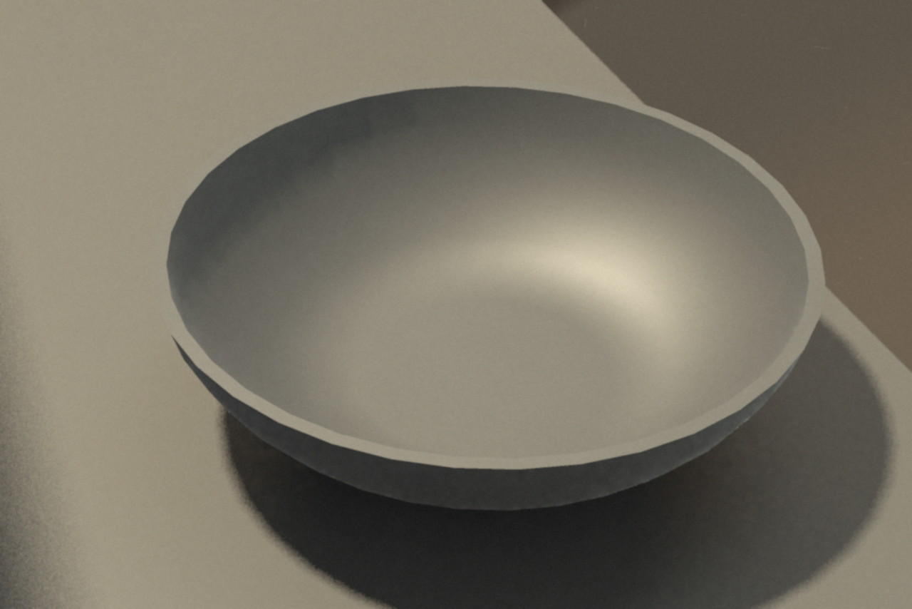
A string stretched from the point at (x=486, y=497) to the bowl at (x=486, y=289) would measure 87mm.
The distance from the camera to the bowl at (x=486, y=289) is 613mm.
The point at (x=757, y=158) has a depth from the camera of 2289mm.
The real-world distance between the point at (x=757, y=158) and the point at (x=135, y=170) is approximately 1665mm.
The point at (x=486, y=497) has a depth from the camera of 534mm.
Between the point at (x=551, y=409) and the point at (x=836, y=275), the one more in the foreground is the point at (x=551, y=409).
The point at (x=836, y=275) lies at a distance from the point at (x=816, y=286) of about 1614mm.
A straight line from the point at (x=756, y=110) to the point at (x=551, y=409) would be 1780mm long.
